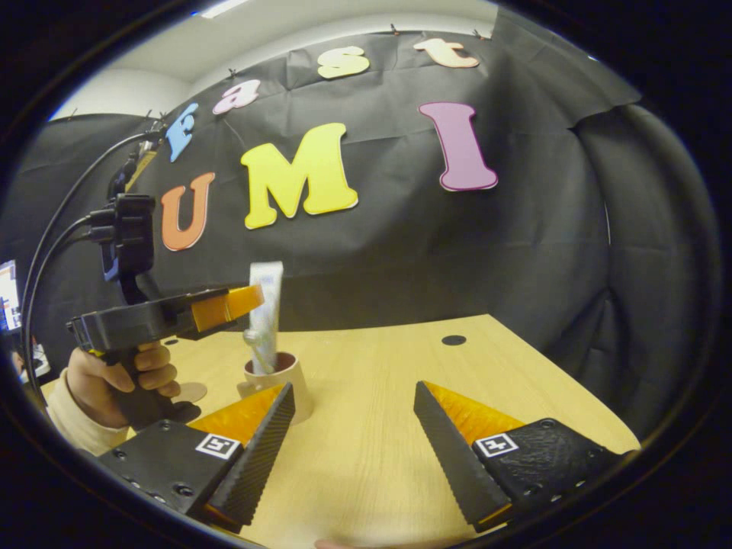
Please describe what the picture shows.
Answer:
A fisheye view shows a gripper above a light wooden table, with a hand holding another gripper near a pale tube in a cup, and colourful letters on a black backdrop behind.
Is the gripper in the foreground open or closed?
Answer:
It is open.
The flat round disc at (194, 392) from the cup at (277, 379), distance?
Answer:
25.6 cm.
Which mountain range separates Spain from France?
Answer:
The Pyrenees separate Spain from France.
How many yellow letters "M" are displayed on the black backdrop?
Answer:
One.
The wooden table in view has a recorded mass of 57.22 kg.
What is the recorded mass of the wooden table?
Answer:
57.22 kg.
